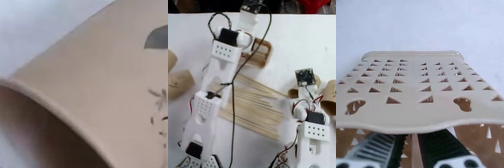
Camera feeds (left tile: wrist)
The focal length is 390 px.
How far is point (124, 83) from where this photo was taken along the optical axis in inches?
4.91

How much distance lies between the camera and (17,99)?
0.160 meters

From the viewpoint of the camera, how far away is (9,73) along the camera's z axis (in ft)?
0.611

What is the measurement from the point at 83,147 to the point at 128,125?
0.058m

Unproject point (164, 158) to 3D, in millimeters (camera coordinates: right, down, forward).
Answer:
(27, 25, 128)

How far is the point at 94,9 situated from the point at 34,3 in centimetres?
3.1

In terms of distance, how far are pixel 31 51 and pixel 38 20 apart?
1.6 cm

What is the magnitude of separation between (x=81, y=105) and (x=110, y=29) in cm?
3.8

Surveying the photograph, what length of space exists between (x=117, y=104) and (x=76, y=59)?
0.069 feet

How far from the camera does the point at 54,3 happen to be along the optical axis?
0.198 metres

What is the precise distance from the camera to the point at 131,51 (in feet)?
0.438

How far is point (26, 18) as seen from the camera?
0.194 meters

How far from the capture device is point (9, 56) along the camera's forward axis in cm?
18.8

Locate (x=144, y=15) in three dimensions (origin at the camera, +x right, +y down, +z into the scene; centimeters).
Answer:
(2.2, -2.4, 14.6)

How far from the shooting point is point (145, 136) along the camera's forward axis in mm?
122

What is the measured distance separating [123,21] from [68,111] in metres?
0.048

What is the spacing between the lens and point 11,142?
17.7 cm

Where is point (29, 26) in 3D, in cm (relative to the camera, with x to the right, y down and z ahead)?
(-2.7, -2.8, 19.3)
